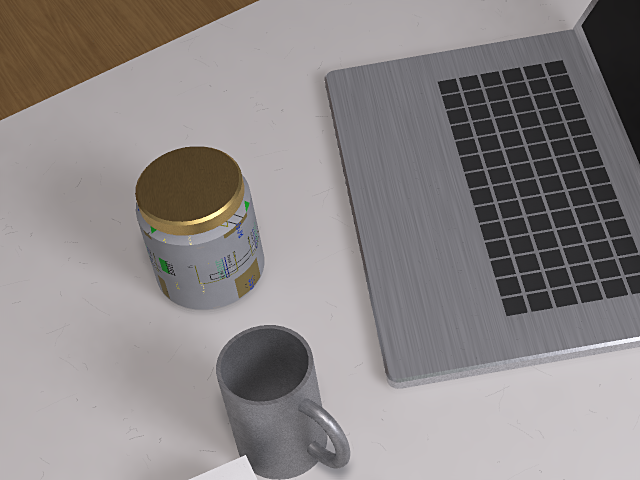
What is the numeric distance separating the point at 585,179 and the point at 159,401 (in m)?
0.38

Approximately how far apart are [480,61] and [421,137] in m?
0.11

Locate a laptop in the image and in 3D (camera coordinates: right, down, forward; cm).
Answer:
(498, 198), at (14.3, -3.3, 105.6)

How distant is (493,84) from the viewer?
3.750 ft

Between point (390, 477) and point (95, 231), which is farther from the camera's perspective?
point (95, 231)

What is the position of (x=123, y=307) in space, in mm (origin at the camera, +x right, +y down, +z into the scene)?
(-155, 53, 1040)

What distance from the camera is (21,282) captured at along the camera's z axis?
1.07 metres

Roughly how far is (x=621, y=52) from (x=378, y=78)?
0.21 metres

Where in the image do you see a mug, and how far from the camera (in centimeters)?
(282, 422), 87.1 centimeters

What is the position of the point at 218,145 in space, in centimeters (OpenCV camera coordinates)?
(-8.8, -8.2, 114.8)

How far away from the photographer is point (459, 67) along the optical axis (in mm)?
1163

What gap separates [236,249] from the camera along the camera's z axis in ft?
3.24

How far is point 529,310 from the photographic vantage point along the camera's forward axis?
0.98m

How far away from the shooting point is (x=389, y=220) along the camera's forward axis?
1.05 meters

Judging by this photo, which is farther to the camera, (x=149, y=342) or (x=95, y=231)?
(x=95, y=231)

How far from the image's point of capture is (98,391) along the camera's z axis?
0.99 meters

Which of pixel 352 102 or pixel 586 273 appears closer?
pixel 586 273

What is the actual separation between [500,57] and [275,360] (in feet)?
1.30

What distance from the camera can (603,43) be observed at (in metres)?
1.13
